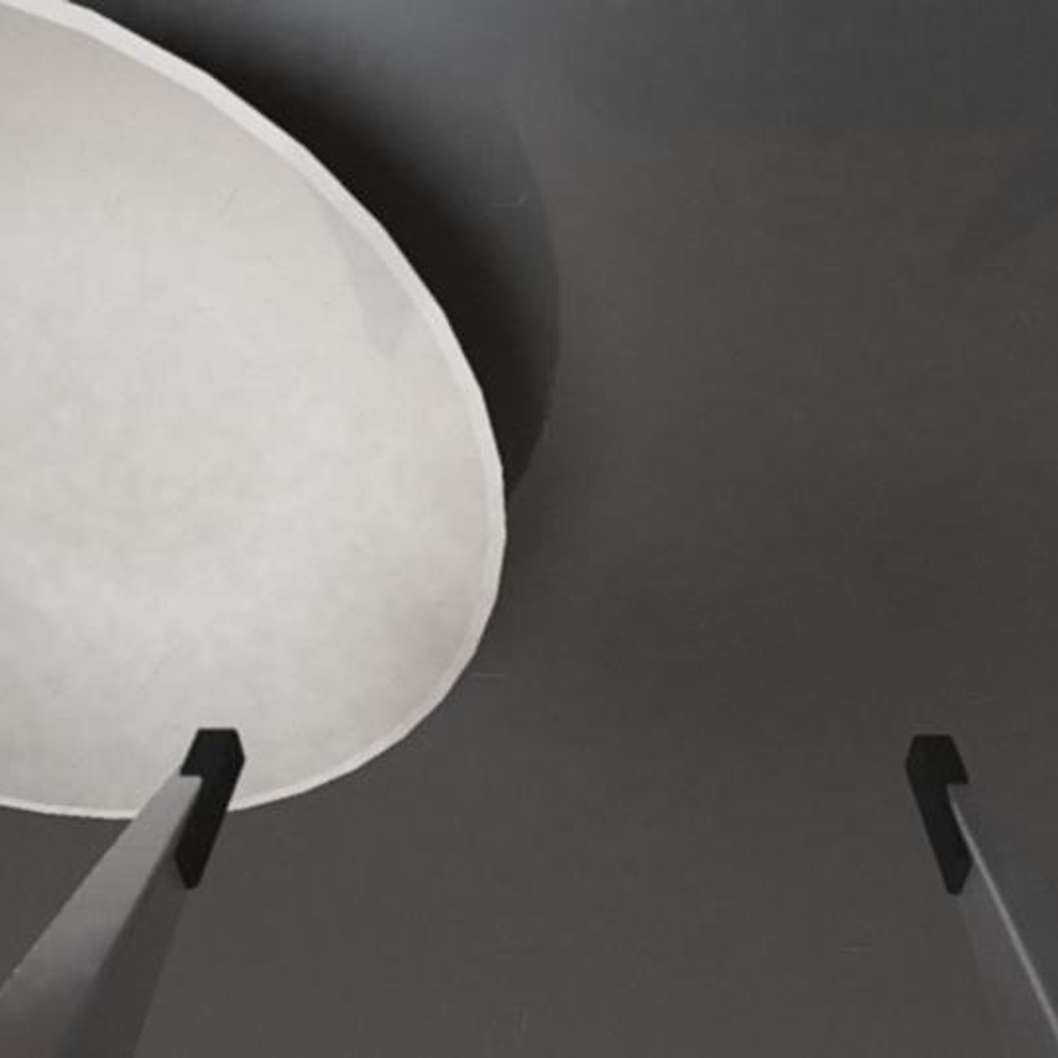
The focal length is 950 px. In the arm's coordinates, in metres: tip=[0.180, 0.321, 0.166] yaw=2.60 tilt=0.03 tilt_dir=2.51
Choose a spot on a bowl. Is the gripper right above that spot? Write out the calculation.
Bowl: at (151, 430)
Spot straight below the gripper: (569, 444)
Error right in the image ≈ -0.090 m
Error up in the image ≈ 0.006 m
Image right, in the arm's axes = (cos(yaw), sin(yaw)) = (cos(2.60), sin(2.60)) = (-0.857, 0.516)
Image up, in the arm's axes = (-sin(yaw), cos(yaw)) = (-0.516, -0.857)
Move = error right × image right + error up × image up = -0.090 × (-0.857, 0.516) + 0.006 × (-0.516, -0.857) = (0.074, -0.052) m
Target = tip + move = (0.180, 0.321) + (0.074, -0.052) = (0.254, 0.269) m
Length of the move = √(0.074² + (-0.052)²) = 0.090 m
Lined up (within 0.02 m)? 0.090 ≥ 0.02, so no
